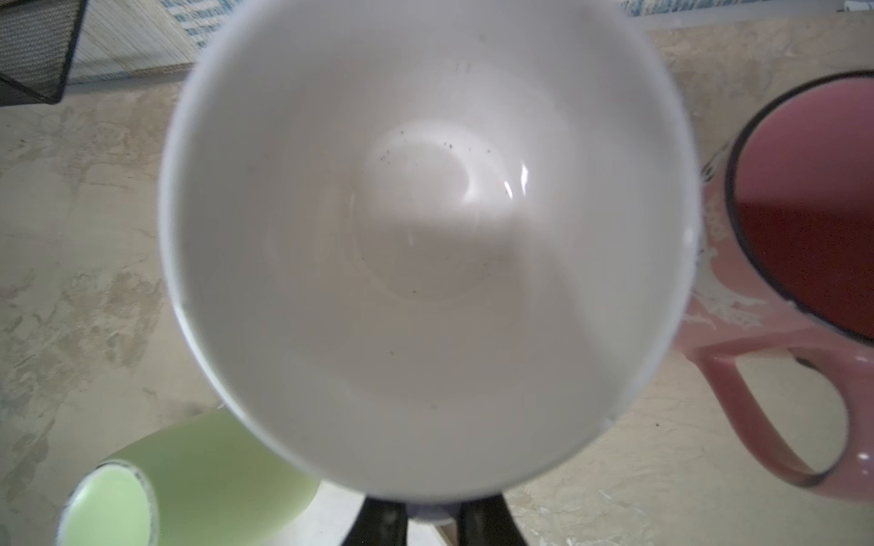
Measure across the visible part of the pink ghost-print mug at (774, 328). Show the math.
Actual size ≈ 12.7 cm
Edge pixels: (774, 100), (774, 474)
Size in the image = 474 − 100 = 374 px
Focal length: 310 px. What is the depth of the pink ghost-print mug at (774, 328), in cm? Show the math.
Distance = focal length × actual size / size in the image = 310 × 12.7 / 374 = 10.5 cm
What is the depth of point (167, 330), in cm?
28.1
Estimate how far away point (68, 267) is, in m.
0.328
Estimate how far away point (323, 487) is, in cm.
21.7
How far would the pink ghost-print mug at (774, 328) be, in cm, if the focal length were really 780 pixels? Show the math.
Distance = focal length × actual size / size in the image = 780 × 12.7 / 374 = 26.5 cm
